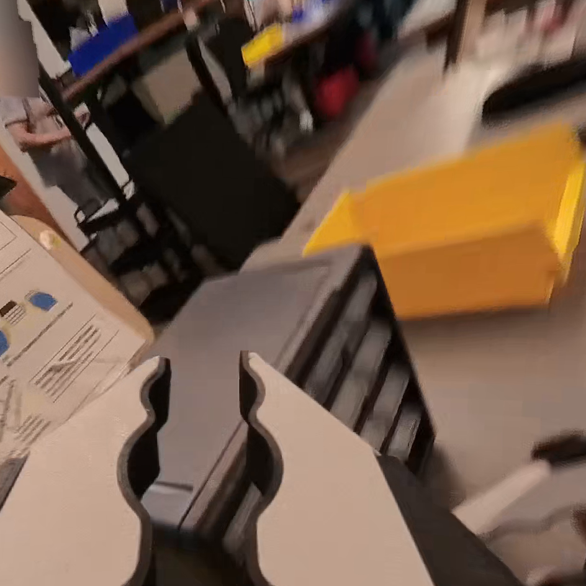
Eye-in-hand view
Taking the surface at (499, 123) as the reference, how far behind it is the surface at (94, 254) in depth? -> 296.8 cm.
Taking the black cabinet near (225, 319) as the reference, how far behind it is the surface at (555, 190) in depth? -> 34.5 cm.
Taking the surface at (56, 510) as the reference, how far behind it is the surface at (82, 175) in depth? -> 351.8 cm.
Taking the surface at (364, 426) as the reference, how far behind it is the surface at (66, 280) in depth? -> 19.1 cm.
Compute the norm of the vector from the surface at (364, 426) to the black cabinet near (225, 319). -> 13.3 cm.
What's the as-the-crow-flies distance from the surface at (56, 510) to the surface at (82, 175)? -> 389.8 cm.
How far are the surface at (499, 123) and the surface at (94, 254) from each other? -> 362.3 cm.
